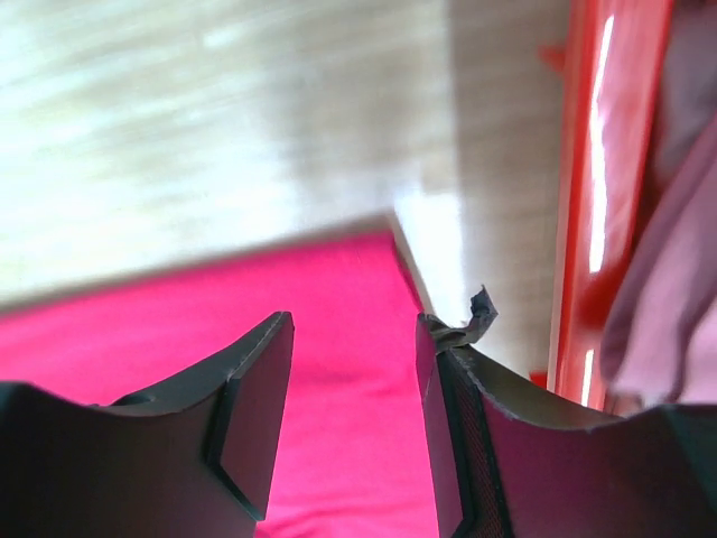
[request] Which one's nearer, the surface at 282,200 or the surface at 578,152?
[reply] surface at 578,152
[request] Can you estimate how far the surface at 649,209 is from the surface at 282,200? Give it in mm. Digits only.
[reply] 135
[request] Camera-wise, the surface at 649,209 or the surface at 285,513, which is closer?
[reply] surface at 649,209
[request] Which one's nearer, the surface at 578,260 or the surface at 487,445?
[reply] surface at 487,445
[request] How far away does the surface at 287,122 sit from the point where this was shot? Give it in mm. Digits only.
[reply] 172
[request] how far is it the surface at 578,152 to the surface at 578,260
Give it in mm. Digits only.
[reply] 29
